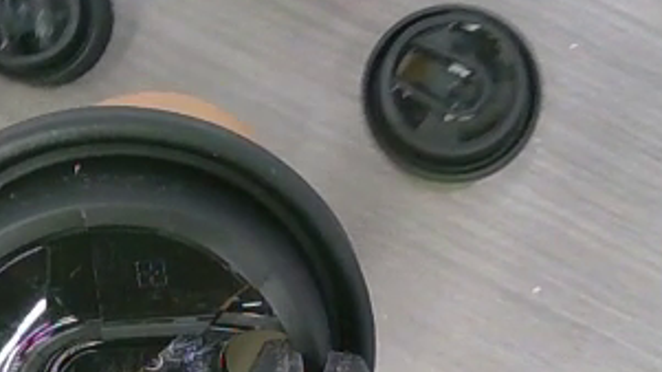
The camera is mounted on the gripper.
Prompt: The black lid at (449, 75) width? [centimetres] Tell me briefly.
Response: About 8.4 cm.

